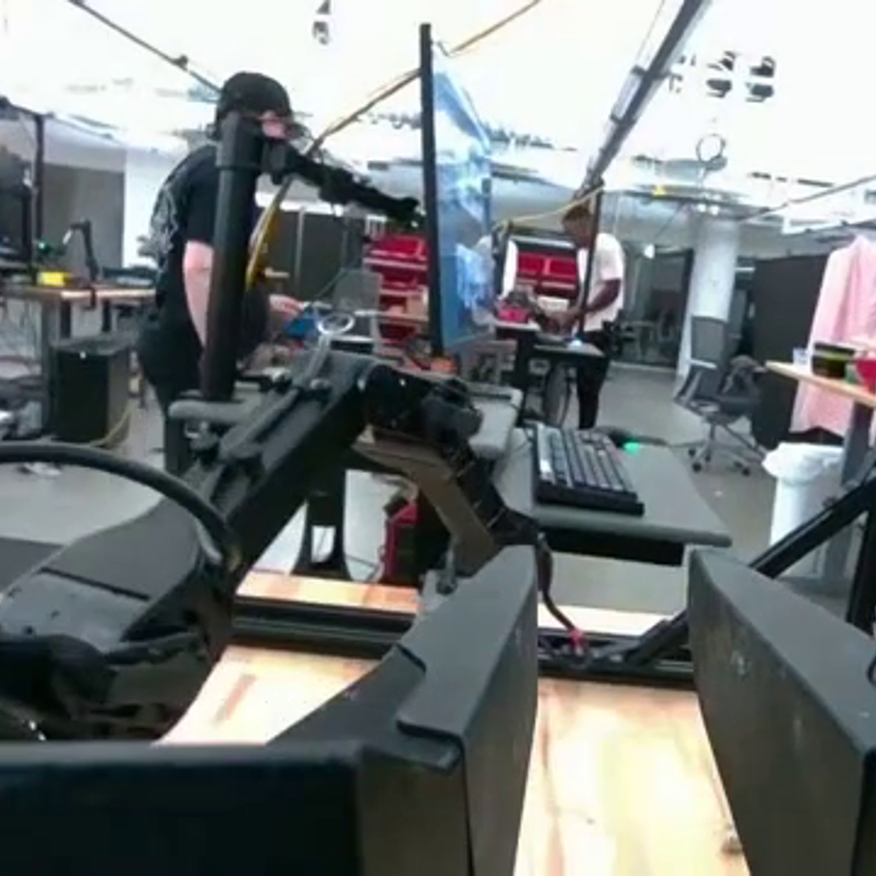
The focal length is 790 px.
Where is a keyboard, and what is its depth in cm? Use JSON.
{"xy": [594, 468], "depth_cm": 122.9}
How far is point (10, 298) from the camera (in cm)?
405.6
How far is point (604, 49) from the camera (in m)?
4.619
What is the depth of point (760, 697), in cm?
7.9
